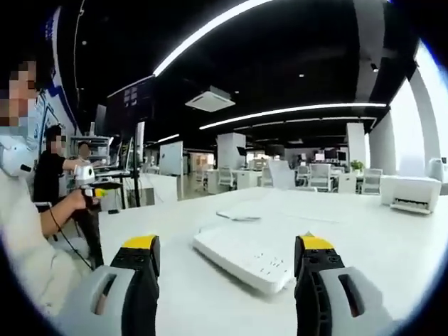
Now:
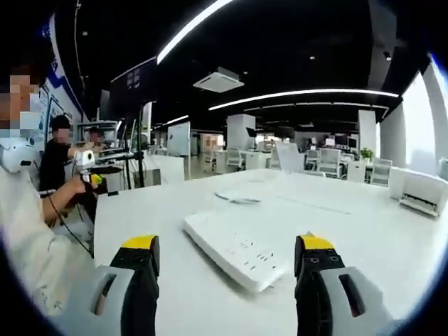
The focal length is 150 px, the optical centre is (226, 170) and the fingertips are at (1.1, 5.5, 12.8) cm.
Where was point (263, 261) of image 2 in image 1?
[275, 267]
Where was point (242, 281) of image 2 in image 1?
[258, 286]
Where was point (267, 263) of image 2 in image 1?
[279, 268]
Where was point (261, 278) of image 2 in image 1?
[277, 280]
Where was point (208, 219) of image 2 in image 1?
[216, 236]
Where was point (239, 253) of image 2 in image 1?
[254, 263]
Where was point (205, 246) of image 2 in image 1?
[221, 260]
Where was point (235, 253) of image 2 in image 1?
[250, 264]
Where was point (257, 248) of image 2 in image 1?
[268, 257]
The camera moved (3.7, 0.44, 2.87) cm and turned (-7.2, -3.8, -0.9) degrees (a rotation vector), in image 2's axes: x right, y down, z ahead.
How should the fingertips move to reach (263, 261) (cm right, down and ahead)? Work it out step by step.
Match in image 1: (275, 267)
Lens distortion: too large to triangulate
Depth ≈ 16.7 cm
Right of the camera ≈ 4.8 cm
Down from the camera ≈ 12.0 cm
Offset = (right, down, depth) - fingertips = (4.8, 12.0, 16.7) - (1.1, 5.5, 12.8) = (3.7, 6.5, 3.9) cm
Between the fingers? no
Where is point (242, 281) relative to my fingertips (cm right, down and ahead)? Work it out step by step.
Match in image 1: (258, 286)
Lens distortion: too large to triangulate
Depth ≈ 14.8 cm
Right of the camera ≈ 1.9 cm
Down from the camera ≈ 13.9 cm
Offset = (right, down, depth) - fingertips = (1.9, 13.9, 14.8) - (1.1, 5.5, 12.8) = (0.8, 8.4, 2.0) cm
Between the fingers? no
